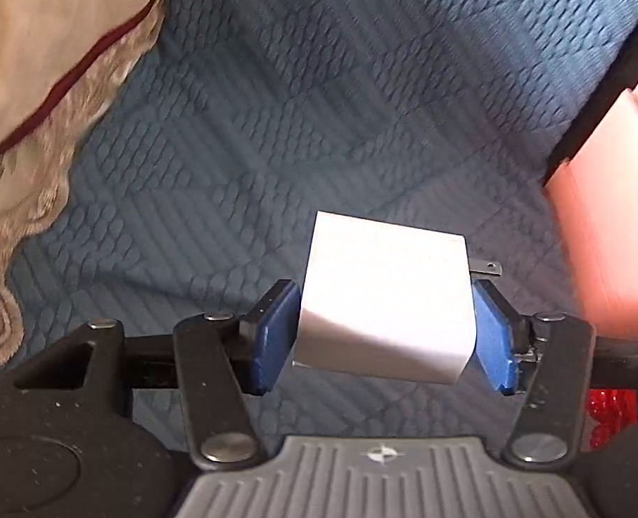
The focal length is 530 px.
The 3D distance between the surface at (548, 145) and the surface at (430, 284) comes to 34 centimeters.
The distance between the lens and the surface at (548, 145) is 42 centimeters.
The depth at the surface at (442, 403) is 29 centimeters.
Measured from the camera, the closer of the surface at (430, 284) and the surface at (532, 111) is the surface at (430, 284).
The surface at (545, 229) is at a depth of 40 centimeters.
